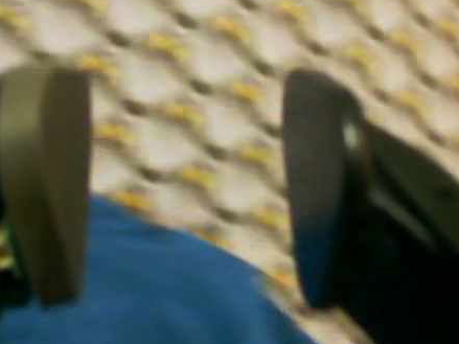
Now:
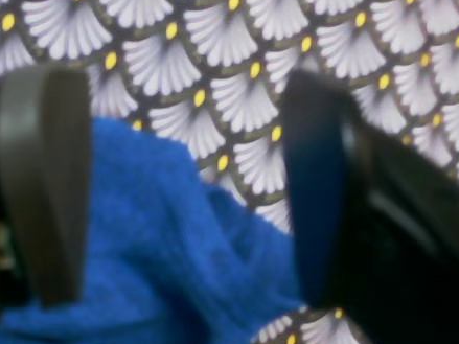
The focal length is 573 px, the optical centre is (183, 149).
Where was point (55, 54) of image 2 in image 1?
[150, 166]
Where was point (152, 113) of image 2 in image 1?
[227, 228]
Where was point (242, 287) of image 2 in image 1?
out of view
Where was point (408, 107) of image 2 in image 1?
hidden
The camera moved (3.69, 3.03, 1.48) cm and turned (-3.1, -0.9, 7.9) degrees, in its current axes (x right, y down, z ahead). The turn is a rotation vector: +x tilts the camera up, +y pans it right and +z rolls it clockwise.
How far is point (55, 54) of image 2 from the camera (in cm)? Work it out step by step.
Match in image 1: (150, 166)
Lens distortion: small
Corrected for the turn = (150, 166) rotated by (3.1, 0.9, -7.9) degrees = (160, 139)
Disparity in x = 160 - 55 = 105 px
Pixels from centre = 160 - 183 = -23 px
Depth = (focal length × move right - pixels from centre × move ahead) / disparity = (573 × 3.69 - (-23) × 1.48) / 105 = (2114.37 - (-34.04)) / 105 = 2148.41 / 105 = 20.5 cm
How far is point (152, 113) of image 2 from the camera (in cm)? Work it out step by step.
Match in image 1: (227, 228)
Lens distortion: small
Corrected for the turn = (227, 228) rotated by (3.1, 0.9, -7.9) degrees = (244, 189)
Disparity in x = 244 - 152 = 92 px
Pixels from centre = 244 - 183 = 61 px
Depth = (focal length × move right - pixels from centre × move ahead) / disparity = (573 × 3.69 - 61 × 1.48) / 92 = (2114.37 - 90.28) / 92 = 2024.09 / 92 = 22.0 cm
